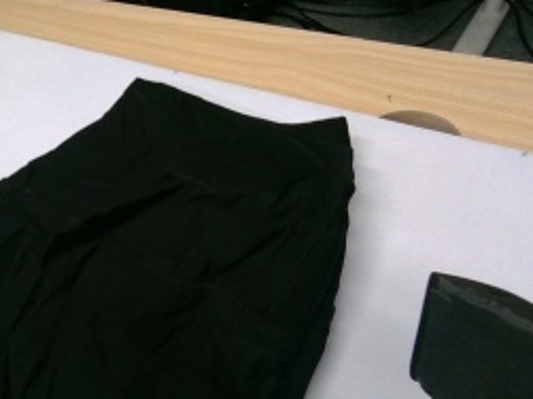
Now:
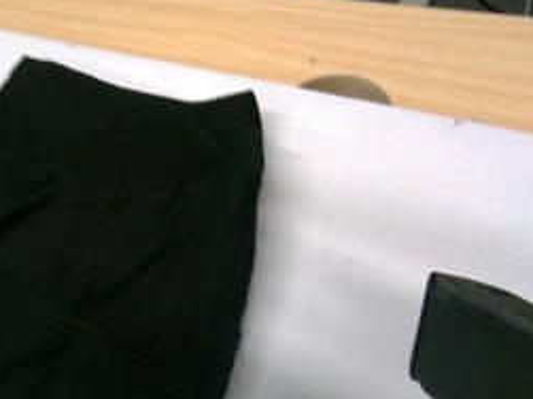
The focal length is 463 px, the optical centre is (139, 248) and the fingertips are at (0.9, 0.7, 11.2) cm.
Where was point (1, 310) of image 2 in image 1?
[131, 277]
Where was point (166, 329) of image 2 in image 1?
[278, 296]
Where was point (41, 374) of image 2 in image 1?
[170, 326]
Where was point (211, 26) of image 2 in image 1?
[298, 64]
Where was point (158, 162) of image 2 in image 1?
[264, 169]
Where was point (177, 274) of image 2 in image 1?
[286, 255]
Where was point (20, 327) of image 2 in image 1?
[148, 290]
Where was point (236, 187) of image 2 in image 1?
[336, 191]
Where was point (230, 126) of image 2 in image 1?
[326, 144]
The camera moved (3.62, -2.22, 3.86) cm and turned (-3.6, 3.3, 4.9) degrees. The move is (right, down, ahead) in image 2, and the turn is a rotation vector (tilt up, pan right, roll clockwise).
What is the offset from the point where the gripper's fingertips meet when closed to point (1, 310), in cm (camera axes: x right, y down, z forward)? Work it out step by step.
Match in image 1: (131, 277)
Lens distortion: small
Corrected for the turn = (131, 277) rotated by (3.6, -3.3, -4.9) degrees = (106, 250)
Shift in x = 106 − 1 = 105 px
Pixels from centre = 106 − 139 = -33 px
Depth = (focal length × move right − pixels from centre × move ahead) / shift = (463 × 3.62 − (-33) × 3.86) / 105 = (1676.06 − (-127.38)) / 105 = 1803.44 / 105 = 17.2 cm
Right of the camera = (x − centre x) × depth / focal length = (1 − 139) × 17.2 / 463 = -5.1 cm
Down from the camera = (y − centre y) × depth / focal length = (310 − 248) × 17.2 / 463 = 2.3 cm
Offset = (right, down, depth) − fingertips = (-5.1, 2.3, 17.2) − (0.9, 0.7, 11.2) = (-6.0, 1.6, 6.0) cm
Is that point where the fingertips would close? no
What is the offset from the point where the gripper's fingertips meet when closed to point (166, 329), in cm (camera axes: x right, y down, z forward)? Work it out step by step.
Match in image 1: (278, 296)
Lens distortion: small
Corrected for the turn = (278, 296) rotated by (3.6, -3.3, -4.9) degrees = (251, 256)
Shift in x = 251 − 166 = 85 px
Pixels from centre = 251 − 139 = 112 px
Depth = (focal length × move right − pixels from centre × move ahead) / shift = (463 × 3.62 − 112 × 3.86) / 85 = (1676.06 − 432.32) / 85 = 1243.74 / 85 = 14.6 cm
Right of the camera = (x − centre x) × depth / focal length = (166 − 139) × 14.6 / 463 = 0.9 cm
Down from the camera = (y − centre y) × depth / focal length = (329 − 248) × 14.6 / 463 = 2.6 cm
Offset = (right, down, depth) − fingertips = (0.9, 2.6, 14.6) − (0.9, 0.7, 11.2) = (0.0, 1.9, 3.4) cm
Is that point where the fingertips would close? no
